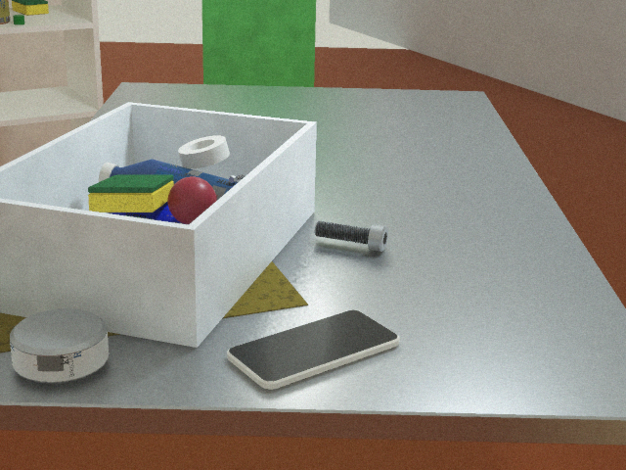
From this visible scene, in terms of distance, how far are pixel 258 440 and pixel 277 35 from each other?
69.20 inches

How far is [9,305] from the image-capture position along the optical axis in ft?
3.10

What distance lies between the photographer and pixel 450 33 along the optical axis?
5.04 metres

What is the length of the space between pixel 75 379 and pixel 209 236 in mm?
177

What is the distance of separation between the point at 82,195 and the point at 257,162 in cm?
22.4

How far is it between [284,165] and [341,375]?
1.016 ft

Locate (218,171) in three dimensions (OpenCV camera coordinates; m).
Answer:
(-0.124, -0.083, 1.243)

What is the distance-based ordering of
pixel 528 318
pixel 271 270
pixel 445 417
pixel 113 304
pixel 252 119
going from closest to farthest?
pixel 445 417 < pixel 113 304 < pixel 528 318 < pixel 271 270 < pixel 252 119

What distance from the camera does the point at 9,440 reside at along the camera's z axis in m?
1.82

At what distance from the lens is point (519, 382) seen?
0.85 m

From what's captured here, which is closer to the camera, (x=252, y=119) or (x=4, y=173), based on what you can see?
(x=4, y=173)

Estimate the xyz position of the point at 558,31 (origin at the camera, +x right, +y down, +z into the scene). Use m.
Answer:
(1.122, -0.926, 4.332)

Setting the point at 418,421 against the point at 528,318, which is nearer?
the point at 418,421

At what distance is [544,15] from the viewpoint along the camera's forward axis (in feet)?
14.43

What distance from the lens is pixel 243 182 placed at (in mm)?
971

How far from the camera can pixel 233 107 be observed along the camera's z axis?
1.71 m

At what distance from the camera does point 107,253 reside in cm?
88.7
